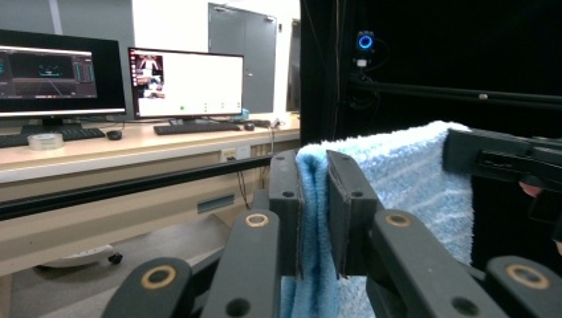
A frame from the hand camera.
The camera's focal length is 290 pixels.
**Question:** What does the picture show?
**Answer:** A robot gripper holds a light blue cloth near a desk with two computer monitors.

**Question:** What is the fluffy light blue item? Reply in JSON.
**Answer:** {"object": "towel"}

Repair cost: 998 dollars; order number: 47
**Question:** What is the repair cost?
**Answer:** The repair cost is 998 dollars.

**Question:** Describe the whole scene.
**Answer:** A dark gripper in the foreground holds a light blue towel, and another dark gripper is at the towel's right side. To the left is a long desk with two monitors, keyboards, mice and a roll of tape. Behind the desk is a grey door, while the right side has a black backdrop and a device with a glowing blue ring.

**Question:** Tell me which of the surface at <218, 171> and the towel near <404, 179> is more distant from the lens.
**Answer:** The surface at <218, 171>.

